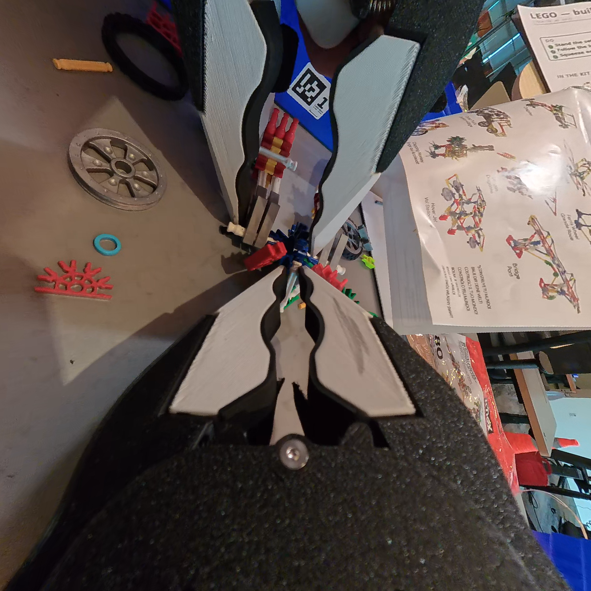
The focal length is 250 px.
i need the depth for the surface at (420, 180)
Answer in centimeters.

Approximately 15.9 cm

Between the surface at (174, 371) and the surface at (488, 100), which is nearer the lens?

The surface at (174, 371)

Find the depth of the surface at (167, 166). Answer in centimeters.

Approximately 14.1 cm

